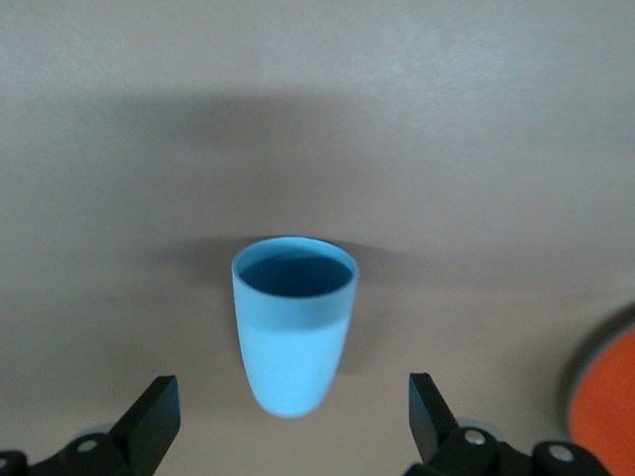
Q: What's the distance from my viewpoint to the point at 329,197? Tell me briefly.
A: It's about 0.260 meters away.
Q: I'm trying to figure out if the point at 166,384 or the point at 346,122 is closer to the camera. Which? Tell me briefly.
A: Looks like the point at 166,384.
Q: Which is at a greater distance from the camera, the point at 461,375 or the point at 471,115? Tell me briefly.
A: The point at 461,375 is the more distant one.
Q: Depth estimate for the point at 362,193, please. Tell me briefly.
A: Its depth is about 0.258 meters.
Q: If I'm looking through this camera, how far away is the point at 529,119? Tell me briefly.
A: Its depth is about 0.238 meters.
